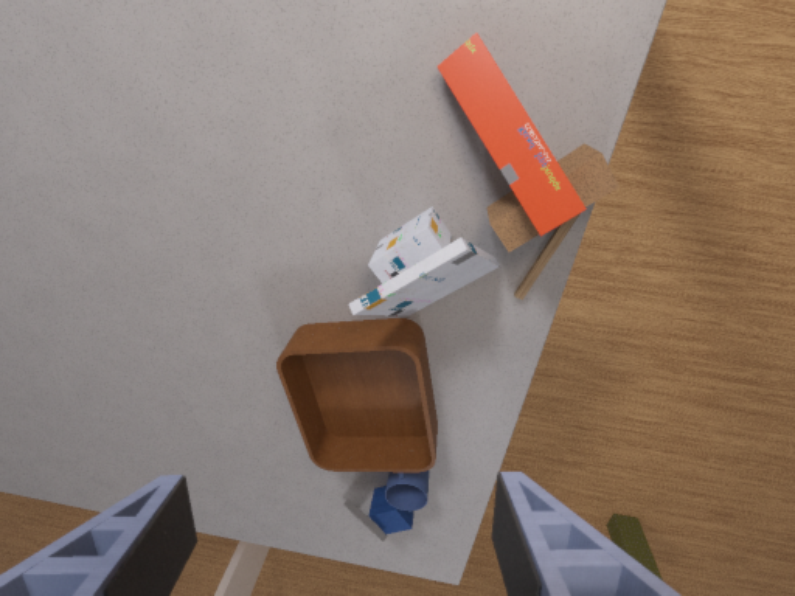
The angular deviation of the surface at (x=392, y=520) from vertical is 89°.
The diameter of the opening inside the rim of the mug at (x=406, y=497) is 74 mm.
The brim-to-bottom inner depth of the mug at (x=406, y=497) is 56 mm.
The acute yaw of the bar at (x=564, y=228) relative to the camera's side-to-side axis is 68°.
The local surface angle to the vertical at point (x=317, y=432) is 0°.
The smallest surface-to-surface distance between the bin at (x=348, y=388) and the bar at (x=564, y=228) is 144 mm.
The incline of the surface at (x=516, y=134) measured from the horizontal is 23°.
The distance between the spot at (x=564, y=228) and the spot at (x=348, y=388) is 420 mm.
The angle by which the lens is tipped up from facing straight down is 30°.
